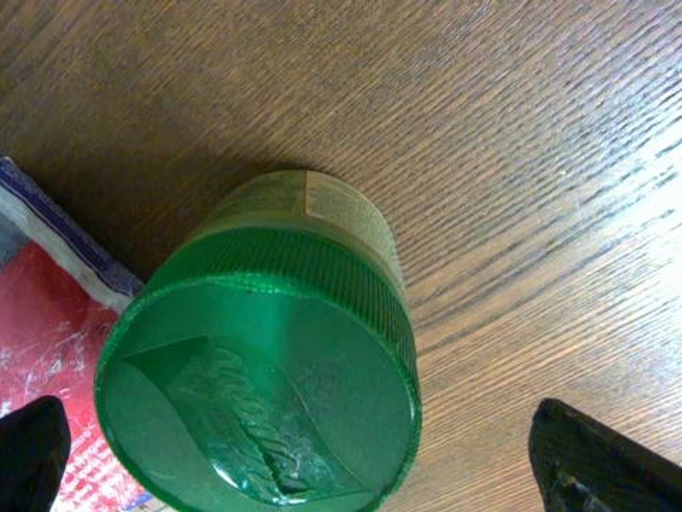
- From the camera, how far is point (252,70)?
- 14.2 centimetres
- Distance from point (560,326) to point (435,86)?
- 9.6 centimetres
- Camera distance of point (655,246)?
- 16.1 centimetres
